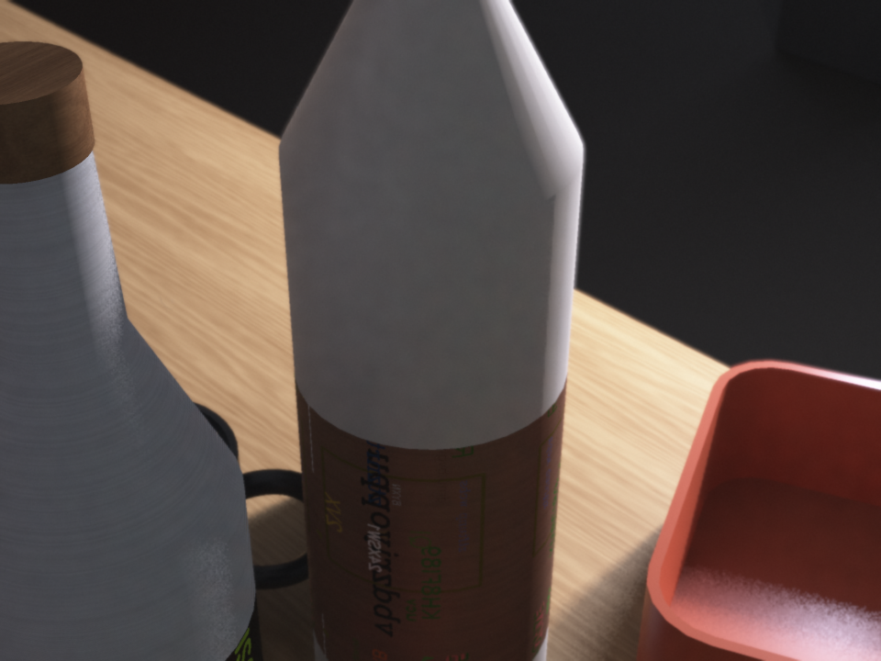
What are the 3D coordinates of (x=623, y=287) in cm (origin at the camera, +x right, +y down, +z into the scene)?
(28.4, -6.6, 207.8)

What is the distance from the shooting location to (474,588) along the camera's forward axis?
434 millimetres

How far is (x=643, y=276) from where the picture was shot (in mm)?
2104

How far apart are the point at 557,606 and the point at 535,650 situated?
0.08 meters

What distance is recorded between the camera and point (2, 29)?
103.9cm

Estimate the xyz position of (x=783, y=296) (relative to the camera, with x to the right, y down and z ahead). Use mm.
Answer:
(526, -51, 2059)

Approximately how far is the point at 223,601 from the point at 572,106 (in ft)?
7.68

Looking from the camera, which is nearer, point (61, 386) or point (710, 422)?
point (61, 386)

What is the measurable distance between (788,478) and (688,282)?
1.51m

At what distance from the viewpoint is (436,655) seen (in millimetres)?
449

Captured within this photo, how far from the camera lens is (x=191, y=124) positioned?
0.91 metres

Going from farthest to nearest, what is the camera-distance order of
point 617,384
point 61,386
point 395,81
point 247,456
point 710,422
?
point 617,384 → point 247,456 → point 710,422 → point 395,81 → point 61,386

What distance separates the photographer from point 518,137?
1.171 feet

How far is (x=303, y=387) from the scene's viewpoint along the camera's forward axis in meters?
0.41

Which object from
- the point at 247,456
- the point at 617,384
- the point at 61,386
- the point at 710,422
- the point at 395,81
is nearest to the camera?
the point at 61,386

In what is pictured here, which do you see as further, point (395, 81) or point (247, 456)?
point (247, 456)

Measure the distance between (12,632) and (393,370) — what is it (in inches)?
4.99

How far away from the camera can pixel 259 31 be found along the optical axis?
9.459 feet

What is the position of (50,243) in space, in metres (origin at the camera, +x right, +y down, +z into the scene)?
(-0.079, -0.018, 0.274)

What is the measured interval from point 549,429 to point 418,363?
0.199ft

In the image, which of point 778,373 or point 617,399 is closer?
point 778,373

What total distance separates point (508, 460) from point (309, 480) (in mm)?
70

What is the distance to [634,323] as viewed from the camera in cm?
72.0
